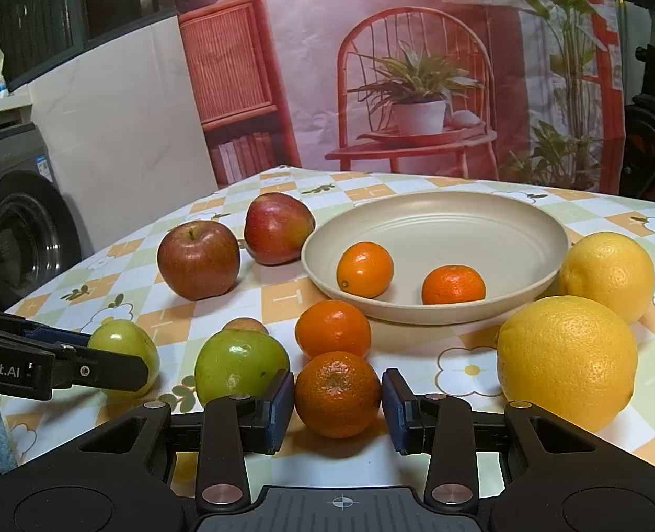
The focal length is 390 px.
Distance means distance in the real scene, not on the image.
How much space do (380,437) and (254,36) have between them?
89.9 cm

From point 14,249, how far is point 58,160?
0.34 m

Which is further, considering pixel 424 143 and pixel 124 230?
pixel 124 230

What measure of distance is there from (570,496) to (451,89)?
3.321ft

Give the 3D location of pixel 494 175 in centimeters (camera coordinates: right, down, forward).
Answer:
(46.1, -25.8, 100.0)

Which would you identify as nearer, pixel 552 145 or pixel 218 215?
pixel 218 215

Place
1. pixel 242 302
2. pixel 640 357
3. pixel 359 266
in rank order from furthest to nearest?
1. pixel 242 302
2. pixel 359 266
3. pixel 640 357

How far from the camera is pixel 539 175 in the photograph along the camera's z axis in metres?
1.01

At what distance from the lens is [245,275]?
335 mm

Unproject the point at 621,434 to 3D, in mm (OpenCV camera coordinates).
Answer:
(130, 72, 124)

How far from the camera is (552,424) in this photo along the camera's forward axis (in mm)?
73

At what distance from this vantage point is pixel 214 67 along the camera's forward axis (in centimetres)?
80.8

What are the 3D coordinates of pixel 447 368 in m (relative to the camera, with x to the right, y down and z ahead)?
(0.062, 0.053, 0.191)

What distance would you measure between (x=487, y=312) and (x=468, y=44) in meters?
0.92

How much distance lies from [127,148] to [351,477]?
1.30m

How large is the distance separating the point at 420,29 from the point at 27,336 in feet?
3.21

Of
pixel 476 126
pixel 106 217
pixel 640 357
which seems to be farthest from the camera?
pixel 106 217

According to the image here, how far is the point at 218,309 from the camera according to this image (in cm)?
29.1

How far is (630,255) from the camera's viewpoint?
0.16 m

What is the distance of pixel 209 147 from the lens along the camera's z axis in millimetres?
897

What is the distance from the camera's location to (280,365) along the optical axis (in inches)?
5.65

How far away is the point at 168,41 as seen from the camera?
1014 millimetres

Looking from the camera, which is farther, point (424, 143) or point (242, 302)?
point (424, 143)
